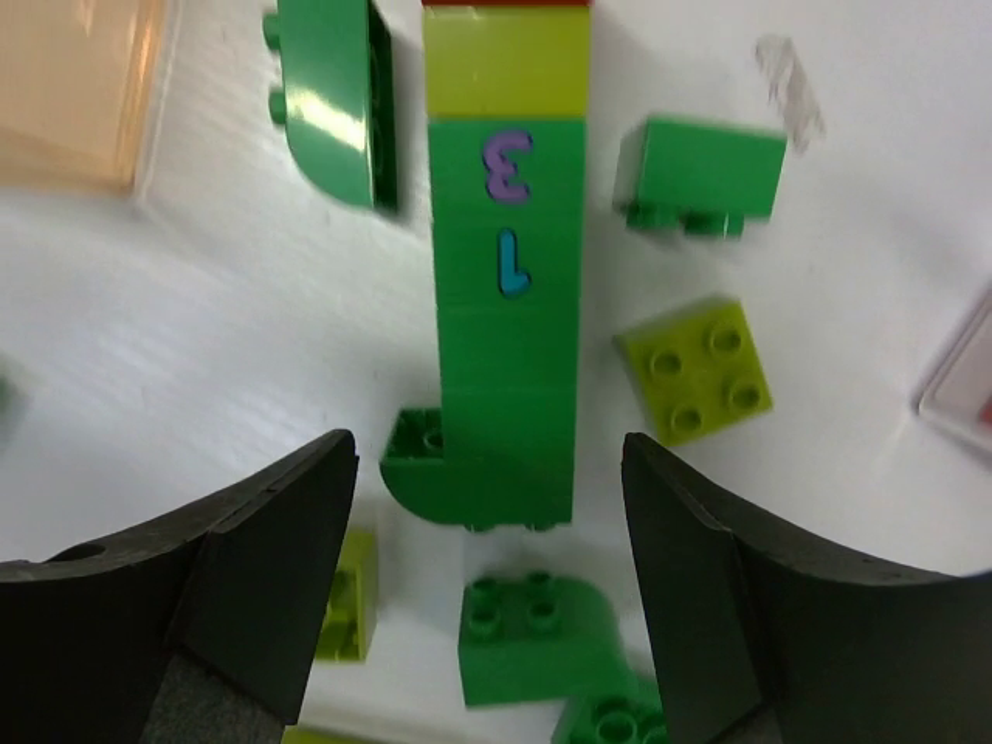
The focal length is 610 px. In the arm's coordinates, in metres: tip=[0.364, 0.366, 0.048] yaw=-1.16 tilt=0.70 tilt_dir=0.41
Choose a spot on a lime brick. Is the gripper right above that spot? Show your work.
Lime brick: pixel (693, 363)
Spot straight below the gripper: (485, 445)
Error right in the image ≈ 0.053 m
Error up in the image ≈ 0.018 m
Image right, in the arm's axes = (cos(yaw), sin(yaw)) = (cos(-1.16), sin(-1.16)) = (0.399, -0.917)
Image up, in the arm's axes = (-sin(yaw), cos(yaw)) = (0.917, 0.399)
Move = error right · image right + error up · image up = 0.053 · (0.399, -0.917) + 0.018 · (0.917, 0.399) = (0.038, -0.041) m
Goal = tip + move = (0.364, 0.366) + (0.038, -0.041) = (0.402, 0.325) m
Length of the move = √(0.038² + (-0.041)²) = 0.056 m
Lined up (within 0.02 m)? 0.056 ≥ 0.02, so no
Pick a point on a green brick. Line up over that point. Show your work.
Green brick: pixel (535, 155)
Spot straight below the gripper: (485, 445)
Error right in the image ≈ 0.011 m
Error up in the image ≈ 0.065 m
Image right, in the arm's axes = (cos(yaw), sin(yaw)) = (cos(-1.16), sin(-1.16)) = (0.399, -0.917)
Image up, in the arm's axes = (-sin(yaw), cos(yaw)) = (0.917, 0.399)
Move = error right · image right + error up · image up = 0.011 · (0.399, -0.917) + 0.065 · (0.917, 0.399) = (0.064, 0.016) m
Goal = tip + move = (0.364, 0.366) + (0.064, 0.016) = (0.428, 0.382) m
Length of the move = √(0.064² + 0.016²) = 0.066 m
Lined up before the move (within 0.02 m)? 0.066 ≥ 0.02, so no
